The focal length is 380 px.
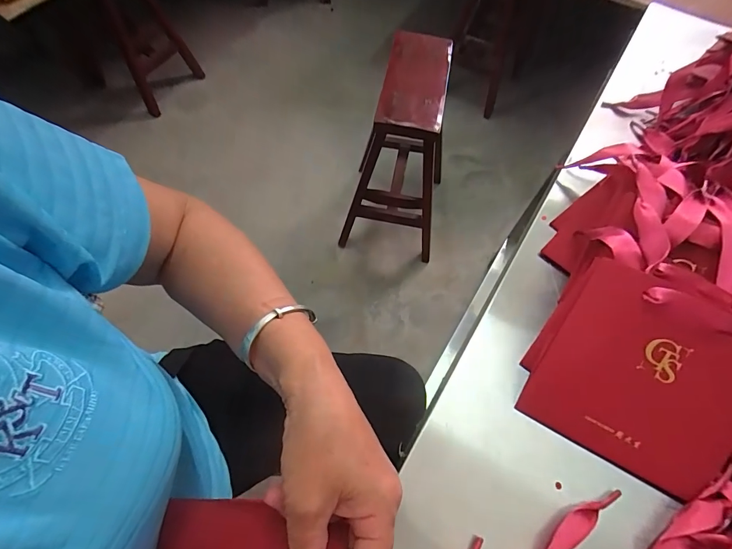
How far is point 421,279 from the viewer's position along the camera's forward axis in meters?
1.326

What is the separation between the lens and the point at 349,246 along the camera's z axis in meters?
1.366

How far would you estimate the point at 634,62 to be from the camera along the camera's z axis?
1.814 ft

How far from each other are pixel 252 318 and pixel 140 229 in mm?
92

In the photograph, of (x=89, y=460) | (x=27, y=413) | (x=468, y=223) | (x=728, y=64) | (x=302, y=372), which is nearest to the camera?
(x=27, y=413)

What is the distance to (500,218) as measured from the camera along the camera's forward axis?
1.334 m

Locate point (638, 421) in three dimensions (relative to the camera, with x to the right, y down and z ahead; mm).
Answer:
(207, 112, 288)

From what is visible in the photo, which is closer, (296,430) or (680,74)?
(296,430)

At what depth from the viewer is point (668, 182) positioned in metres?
0.349

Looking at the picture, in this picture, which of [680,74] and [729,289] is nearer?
[729,289]

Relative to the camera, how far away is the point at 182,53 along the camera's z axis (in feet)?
5.457

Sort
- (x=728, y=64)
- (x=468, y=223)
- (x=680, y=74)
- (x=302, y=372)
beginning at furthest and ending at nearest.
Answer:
(x=468, y=223) → (x=680, y=74) → (x=728, y=64) → (x=302, y=372)

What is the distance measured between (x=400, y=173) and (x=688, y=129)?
111.6cm

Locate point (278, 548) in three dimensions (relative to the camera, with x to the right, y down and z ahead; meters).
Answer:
(-0.054, 0.170, 0.234)

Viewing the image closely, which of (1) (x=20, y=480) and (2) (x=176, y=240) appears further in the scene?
(2) (x=176, y=240)

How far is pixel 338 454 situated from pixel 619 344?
0.750 feet

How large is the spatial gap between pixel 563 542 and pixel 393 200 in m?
0.978

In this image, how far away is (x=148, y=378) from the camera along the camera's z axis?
220 millimetres

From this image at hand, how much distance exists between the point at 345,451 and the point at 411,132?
1.219m

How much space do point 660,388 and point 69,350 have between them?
381 mm

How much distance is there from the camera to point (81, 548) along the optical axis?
17.8cm

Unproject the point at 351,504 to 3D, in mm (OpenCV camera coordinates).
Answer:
(-8, 128, 210)

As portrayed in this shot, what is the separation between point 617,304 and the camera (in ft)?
0.940
